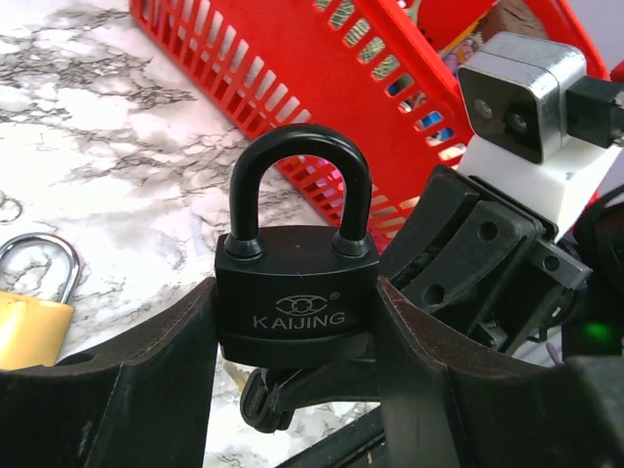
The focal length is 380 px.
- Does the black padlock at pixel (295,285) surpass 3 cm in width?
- Yes.
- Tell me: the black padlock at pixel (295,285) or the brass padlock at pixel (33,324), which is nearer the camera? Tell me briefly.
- Going with the black padlock.
